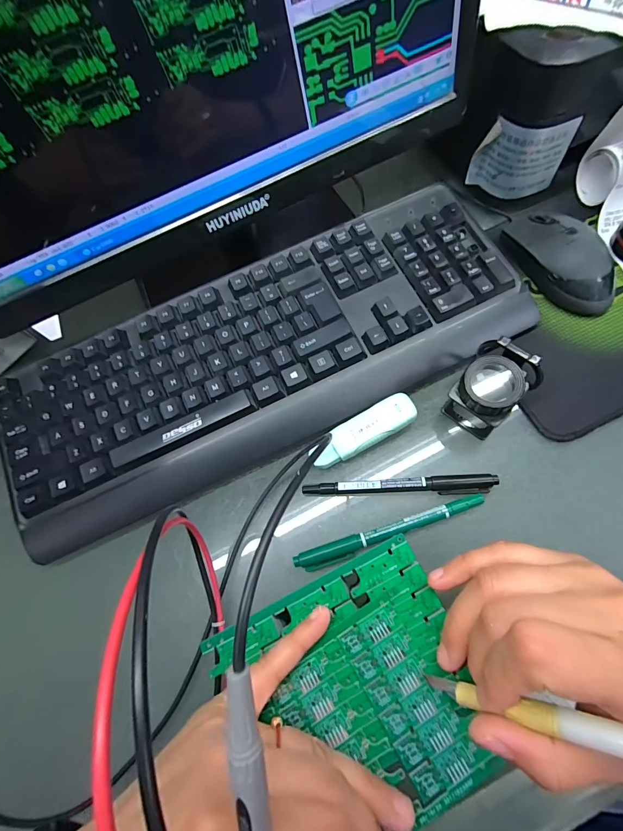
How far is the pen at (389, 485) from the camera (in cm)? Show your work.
Edge pixels: (303, 493), (500, 482)
Actual size parallel to the image plane ≈ 14.4 cm
Apparent size = √((500 - 303)² + (493 - 482)²) = 197 px
Focal length ≈ 350 px
Distance from the camera = focal length · actual size / apparent size = 350 · 14.4 / 197 = 25.6 cm
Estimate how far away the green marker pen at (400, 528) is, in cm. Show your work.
Edge pixels: (295, 566), (483, 495)
Actual size parallel to the image plane ≈ 14.1 cm
Apparent size = √((483 - 295)² + (566 - 495)²) = 201 px
Distance from the camera = focal length · actual size / apparent size = 350 · 14.1 / 201 = 24.6 cm
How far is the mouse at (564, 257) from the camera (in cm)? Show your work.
Edge pixels: (522, 215), (605, 313)
Actual size parallel to the image plane ≈ 11.0 cm
Apparent size = √((605 - 522)² + (313 - 215)²) = 128 px
Distance from the camera = focal length · actual size / apparent size = 350 · 11.0 / 128 = 30.1 cm
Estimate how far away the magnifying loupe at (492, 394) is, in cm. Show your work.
Edge pixels: (521, 348), (464, 430)
Actual size parallel to the image plane ≈ 7.2 cm
Apparent size = √((521 - 464)² + (430 - 348)²) = 100 px
Distance from the camera = focal length · actual size / apparent size = 350 · 7.2 / 100 = 25.2 cm
